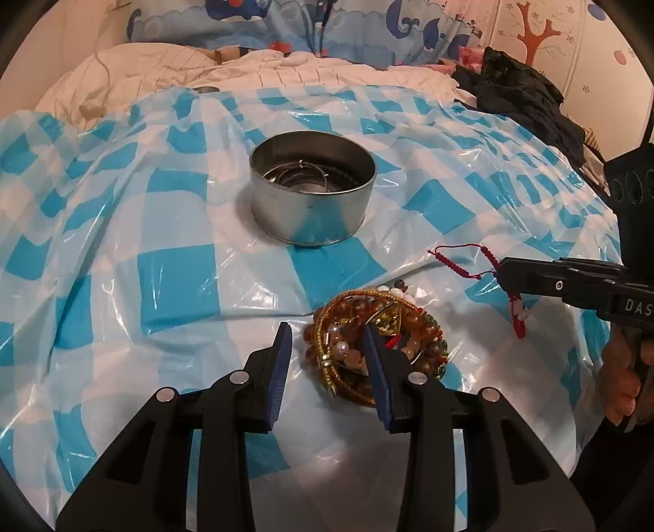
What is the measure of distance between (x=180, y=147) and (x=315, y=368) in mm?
270

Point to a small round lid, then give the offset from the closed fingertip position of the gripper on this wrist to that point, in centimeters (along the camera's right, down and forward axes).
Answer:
(207, 89), offset (-28.7, -47.0, 32.3)

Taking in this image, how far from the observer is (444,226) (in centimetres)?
19.0

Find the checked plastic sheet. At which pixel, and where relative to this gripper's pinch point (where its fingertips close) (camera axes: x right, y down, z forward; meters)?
(176, 287), offset (-0.092, -0.023, 0.007)

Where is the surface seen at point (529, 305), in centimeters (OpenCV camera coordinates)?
(16.4, 3.0, 15.2)

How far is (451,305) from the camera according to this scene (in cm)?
16.7

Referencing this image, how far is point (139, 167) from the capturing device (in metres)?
0.17

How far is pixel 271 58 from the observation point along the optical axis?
2.093 ft

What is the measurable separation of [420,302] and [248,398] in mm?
137

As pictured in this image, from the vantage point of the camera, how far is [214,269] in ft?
0.49

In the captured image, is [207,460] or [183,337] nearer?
[207,460]

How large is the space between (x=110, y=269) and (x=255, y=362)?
0.14 metres

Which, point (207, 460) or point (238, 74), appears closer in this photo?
point (207, 460)

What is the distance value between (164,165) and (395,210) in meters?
0.22

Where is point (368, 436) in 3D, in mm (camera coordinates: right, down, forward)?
(21, 81, 101)

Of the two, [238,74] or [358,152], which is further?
[238,74]

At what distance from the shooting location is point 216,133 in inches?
10.05

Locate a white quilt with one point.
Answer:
(164,66)

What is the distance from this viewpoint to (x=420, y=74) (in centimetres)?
73.3

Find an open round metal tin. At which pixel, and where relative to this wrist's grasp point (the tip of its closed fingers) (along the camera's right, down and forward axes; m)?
(313,209), offset (-0.007, -0.073, 0.031)

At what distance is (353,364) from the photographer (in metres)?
0.12

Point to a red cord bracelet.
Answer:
(440, 259)
